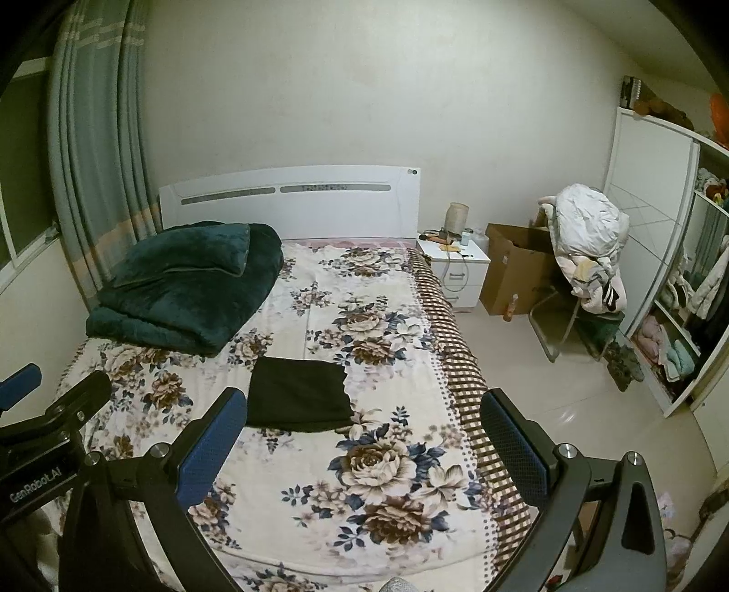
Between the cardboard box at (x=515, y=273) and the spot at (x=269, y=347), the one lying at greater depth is the cardboard box at (x=515, y=273).
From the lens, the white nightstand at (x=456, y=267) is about 1.7 m away.
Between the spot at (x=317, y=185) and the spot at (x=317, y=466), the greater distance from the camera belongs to the spot at (x=317, y=185).
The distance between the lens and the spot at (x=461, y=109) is 1.4 m.
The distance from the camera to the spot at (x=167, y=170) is 1.4 m.
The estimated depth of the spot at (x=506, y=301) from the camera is 1.9 m.
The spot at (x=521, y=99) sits 1.3 m from the camera.
